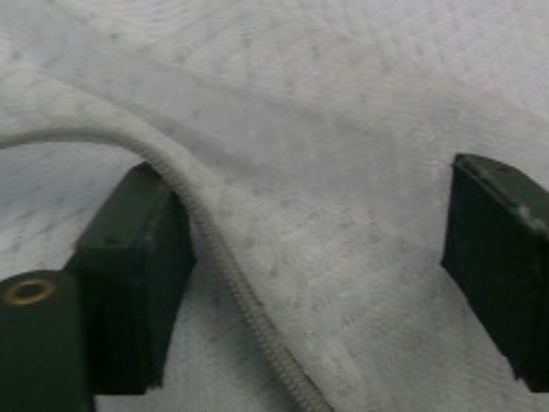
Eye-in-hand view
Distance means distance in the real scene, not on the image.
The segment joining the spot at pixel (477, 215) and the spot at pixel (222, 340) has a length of 5.2 centimetres.
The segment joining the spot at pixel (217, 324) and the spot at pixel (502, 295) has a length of 5.1 centimetres.
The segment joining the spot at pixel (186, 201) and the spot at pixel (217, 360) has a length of 3.1 centimetres.
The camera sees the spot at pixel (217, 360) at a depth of 10.0 centimetres.
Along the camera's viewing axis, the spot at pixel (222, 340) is 10.1 centimetres out.
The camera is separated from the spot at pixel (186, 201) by 9.4 centimetres.
